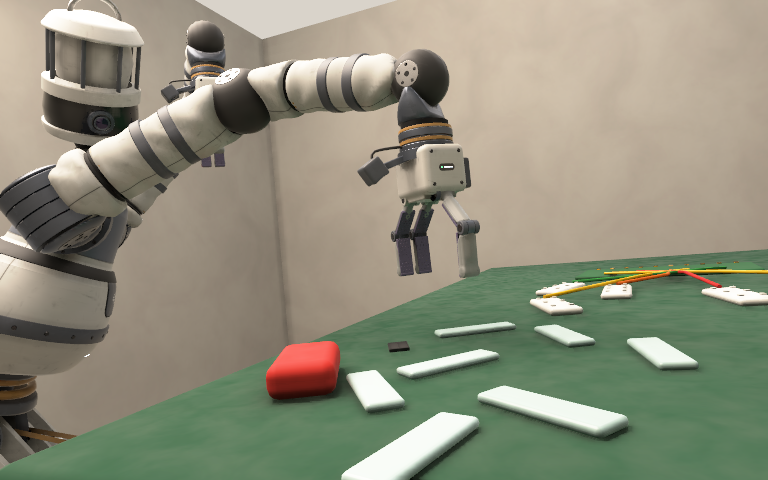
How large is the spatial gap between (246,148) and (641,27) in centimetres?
203.1

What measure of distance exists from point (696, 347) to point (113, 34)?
0.888m

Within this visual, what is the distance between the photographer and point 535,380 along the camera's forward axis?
0.381 meters

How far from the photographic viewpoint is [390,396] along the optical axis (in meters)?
0.351

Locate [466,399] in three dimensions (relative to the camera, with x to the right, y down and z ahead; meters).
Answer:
(0.058, 0.112, 0.351)

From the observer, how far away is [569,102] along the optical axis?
7.721ft

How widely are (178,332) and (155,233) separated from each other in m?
0.444

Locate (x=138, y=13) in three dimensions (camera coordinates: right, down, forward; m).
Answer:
(-1.055, -0.973, 2.146)

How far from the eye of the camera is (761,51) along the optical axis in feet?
6.790

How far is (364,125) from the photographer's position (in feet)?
9.031

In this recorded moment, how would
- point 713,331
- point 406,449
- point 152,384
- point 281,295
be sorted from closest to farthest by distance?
point 406,449, point 713,331, point 152,384, point 281,295

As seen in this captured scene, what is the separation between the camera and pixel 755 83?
2080mm

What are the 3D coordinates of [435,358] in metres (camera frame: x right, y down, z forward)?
(0.050, 0.115, 0.484)

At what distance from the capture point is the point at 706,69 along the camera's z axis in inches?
84.41

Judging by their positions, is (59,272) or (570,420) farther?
(59,272)

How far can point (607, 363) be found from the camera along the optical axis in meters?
0.411

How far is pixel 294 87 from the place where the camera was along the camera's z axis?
0.643m

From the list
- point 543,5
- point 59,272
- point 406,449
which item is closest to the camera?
point 406,449

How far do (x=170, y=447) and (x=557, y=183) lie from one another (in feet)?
7.600

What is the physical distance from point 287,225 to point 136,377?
4.045 ft

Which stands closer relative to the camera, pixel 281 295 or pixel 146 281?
pixel 146 281

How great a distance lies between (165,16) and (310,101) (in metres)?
2.062

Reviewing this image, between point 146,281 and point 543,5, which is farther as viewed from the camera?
point 543,5
